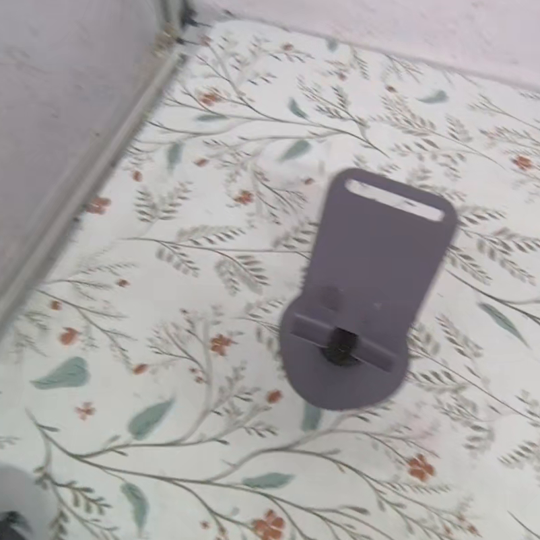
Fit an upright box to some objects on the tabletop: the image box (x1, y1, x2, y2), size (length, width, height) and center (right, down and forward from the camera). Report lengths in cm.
1. gray phone stand: [280, 169, 457, 410], [7.2, 5.7, 11.4], [4.4, 2.2, 23.1] cm

